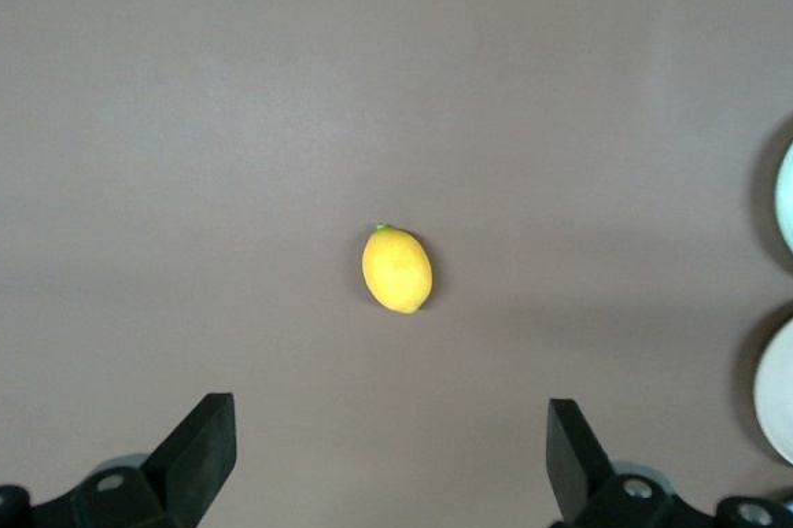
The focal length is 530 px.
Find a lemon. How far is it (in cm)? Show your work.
Position in the image: (398, 273)
Edge pixels: (363, 256), (432, 284)
Size in the image = √((432 − 363)² + (284 − 256)²) = 74 px
True size ≈ 7.4 cm
Depth = focal length × true size ÷ size in the image = 530 × 7.4 ÷ 74 = 53.0 cm
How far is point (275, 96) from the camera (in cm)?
56.0
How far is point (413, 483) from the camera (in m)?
0.59
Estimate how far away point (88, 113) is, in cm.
56.7
